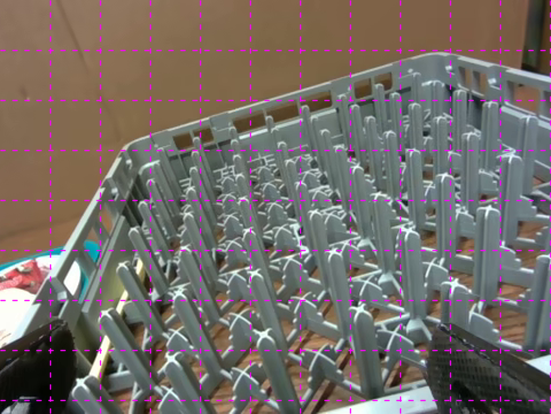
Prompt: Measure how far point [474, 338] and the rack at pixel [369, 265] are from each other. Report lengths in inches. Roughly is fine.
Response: 10

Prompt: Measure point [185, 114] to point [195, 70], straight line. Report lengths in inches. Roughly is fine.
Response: 3

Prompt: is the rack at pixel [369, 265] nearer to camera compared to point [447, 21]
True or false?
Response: True

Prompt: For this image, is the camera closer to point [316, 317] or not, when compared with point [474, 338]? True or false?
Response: False

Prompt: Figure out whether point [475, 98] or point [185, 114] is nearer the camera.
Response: point [475, 98]

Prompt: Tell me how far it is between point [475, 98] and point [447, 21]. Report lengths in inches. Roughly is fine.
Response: 7

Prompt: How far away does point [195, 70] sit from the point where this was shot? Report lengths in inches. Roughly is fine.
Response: 21

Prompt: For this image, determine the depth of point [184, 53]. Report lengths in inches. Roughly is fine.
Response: 21

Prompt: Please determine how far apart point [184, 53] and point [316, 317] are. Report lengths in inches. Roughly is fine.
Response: 17

